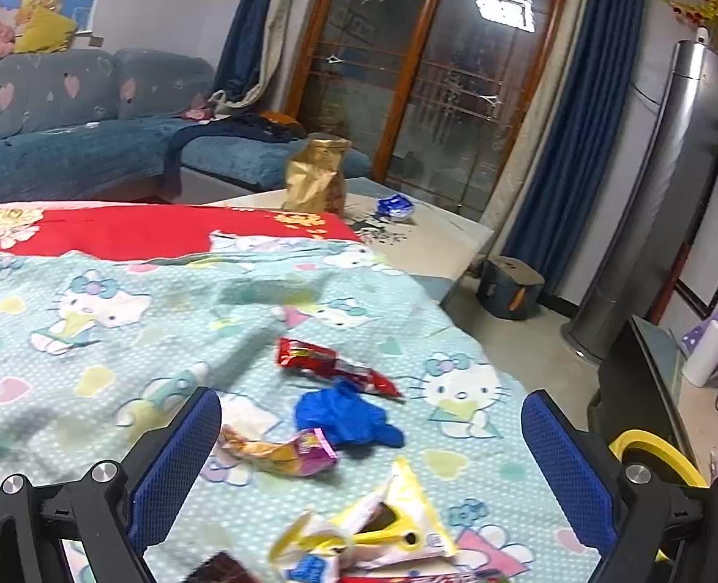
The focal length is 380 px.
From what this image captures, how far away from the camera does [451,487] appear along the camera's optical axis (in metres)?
0.237

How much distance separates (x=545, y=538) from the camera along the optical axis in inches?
7.94

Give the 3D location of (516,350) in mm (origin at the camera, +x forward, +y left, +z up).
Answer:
(1603, -722, -270)

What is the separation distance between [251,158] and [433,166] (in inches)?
50.79

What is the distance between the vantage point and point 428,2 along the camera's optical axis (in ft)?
6.252

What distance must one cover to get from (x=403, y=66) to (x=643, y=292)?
1997mm

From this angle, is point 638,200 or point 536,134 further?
point 536,134

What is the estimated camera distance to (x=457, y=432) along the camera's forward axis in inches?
11.15

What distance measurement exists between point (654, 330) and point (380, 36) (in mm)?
2407

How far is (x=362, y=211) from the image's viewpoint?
4.288 ft

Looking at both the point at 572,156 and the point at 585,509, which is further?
the point at 572,156

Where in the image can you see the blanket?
(69,353)

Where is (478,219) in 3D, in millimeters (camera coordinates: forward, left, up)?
(2383, -791, 481)

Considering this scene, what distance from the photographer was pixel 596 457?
0.071 meters

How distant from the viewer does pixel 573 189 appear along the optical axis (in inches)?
68.46

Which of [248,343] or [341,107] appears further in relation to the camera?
[341,107]

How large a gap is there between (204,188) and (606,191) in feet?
7.217

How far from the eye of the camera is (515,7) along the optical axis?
1.762 m
